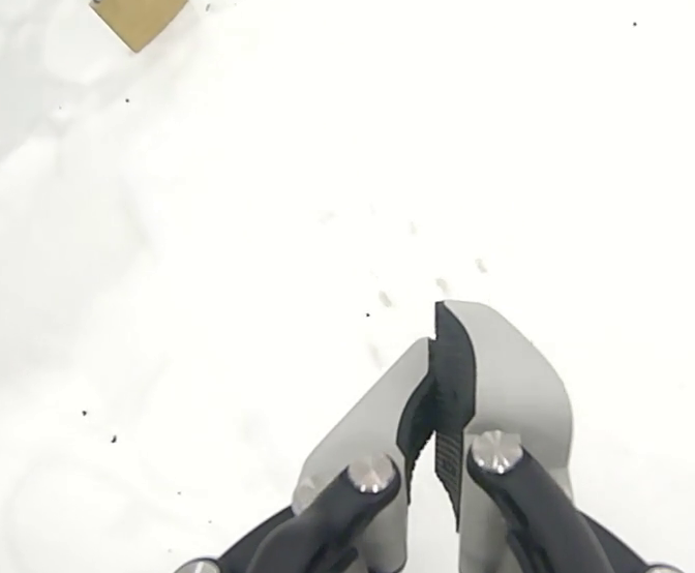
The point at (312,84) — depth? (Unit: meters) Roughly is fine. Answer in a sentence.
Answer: The camera sees the point at (312,84) at a depth of 0.26 m.
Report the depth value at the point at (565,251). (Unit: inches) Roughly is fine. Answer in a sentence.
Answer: The depth of the point at (565,251) is 7 in.
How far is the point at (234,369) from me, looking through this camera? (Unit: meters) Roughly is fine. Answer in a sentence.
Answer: In this image, the depth of the point at (234,369) is roughly 0.22 m.
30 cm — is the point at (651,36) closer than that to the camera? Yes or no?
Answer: yes
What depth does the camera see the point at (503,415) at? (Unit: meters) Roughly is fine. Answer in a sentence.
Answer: The point at (503,415) has a depth from the camera of 0.08 m.
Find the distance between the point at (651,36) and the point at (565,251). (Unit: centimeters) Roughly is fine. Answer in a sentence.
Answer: A straight line from the point at (651,36) to the point at (565,251) would be 11 cm long.
